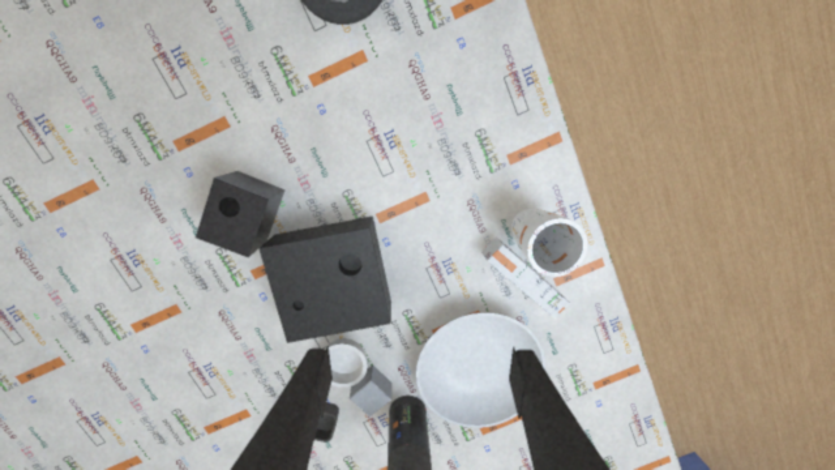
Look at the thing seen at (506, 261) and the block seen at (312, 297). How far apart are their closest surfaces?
4.3 inches
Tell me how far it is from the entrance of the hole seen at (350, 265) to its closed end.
0.6 inches
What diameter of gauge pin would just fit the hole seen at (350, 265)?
0.9 inches
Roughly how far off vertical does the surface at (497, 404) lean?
47 degrees
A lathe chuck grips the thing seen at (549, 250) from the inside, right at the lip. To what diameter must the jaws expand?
1.8 inches
